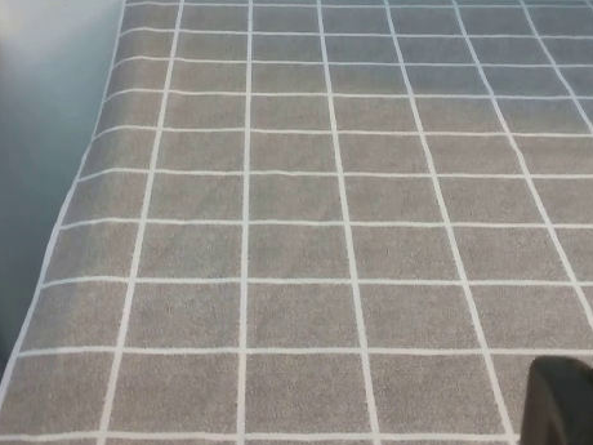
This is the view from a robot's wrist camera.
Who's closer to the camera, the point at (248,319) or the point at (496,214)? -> The point at (248,319).
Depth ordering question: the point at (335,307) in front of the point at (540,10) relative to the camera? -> Yes.
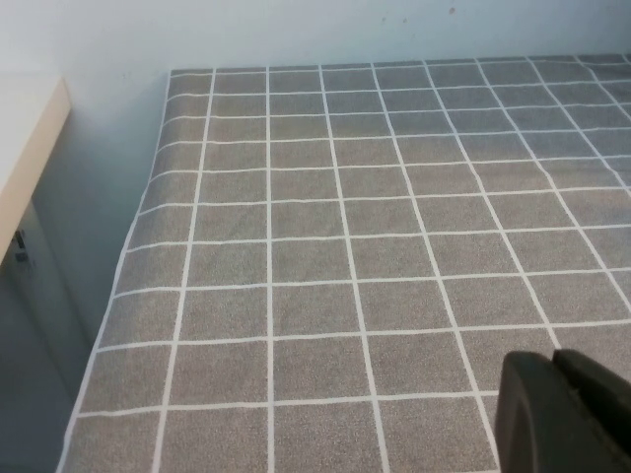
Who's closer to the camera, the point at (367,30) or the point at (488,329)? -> The point at (488,329).
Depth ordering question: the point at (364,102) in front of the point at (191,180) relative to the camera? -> No.
